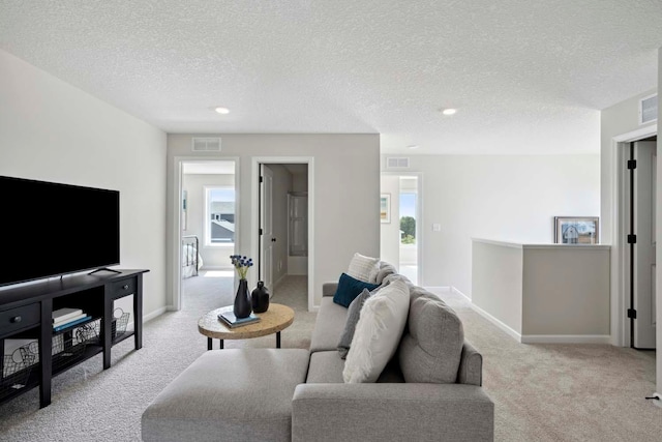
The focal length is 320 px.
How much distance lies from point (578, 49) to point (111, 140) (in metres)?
4.15

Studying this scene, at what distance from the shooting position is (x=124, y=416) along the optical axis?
6.63 ft

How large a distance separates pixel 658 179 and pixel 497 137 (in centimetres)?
245

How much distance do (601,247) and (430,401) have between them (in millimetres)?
3261

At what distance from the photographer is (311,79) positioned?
2711 mm

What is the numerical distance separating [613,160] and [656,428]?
8.21ft

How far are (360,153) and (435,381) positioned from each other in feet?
11.3

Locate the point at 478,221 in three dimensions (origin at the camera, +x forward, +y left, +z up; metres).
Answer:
(5.74, -2.62, 0.00)

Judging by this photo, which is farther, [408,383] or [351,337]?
[351,337]

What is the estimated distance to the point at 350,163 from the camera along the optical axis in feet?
14.3

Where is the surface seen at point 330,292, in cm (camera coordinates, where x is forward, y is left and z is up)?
(343, 1, -76)

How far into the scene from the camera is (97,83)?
9.19 ft

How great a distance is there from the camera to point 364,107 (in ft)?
11.1

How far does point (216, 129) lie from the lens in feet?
13.9

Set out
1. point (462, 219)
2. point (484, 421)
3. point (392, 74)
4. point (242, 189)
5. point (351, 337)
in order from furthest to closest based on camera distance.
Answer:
point (462, 219)
point (242, 189)
point (392, 74)
point (351, 337)
point (484, 421)

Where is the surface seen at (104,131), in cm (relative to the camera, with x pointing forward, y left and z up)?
(326, 229, 90)

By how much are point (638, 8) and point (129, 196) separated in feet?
14.6

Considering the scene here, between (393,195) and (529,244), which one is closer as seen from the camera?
(529,244)

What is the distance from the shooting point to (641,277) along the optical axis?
3.25m

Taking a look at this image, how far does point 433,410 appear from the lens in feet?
3.95

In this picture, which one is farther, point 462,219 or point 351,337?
point 462,219

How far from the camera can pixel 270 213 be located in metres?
5.47

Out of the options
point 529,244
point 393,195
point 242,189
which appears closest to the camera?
point 529,244
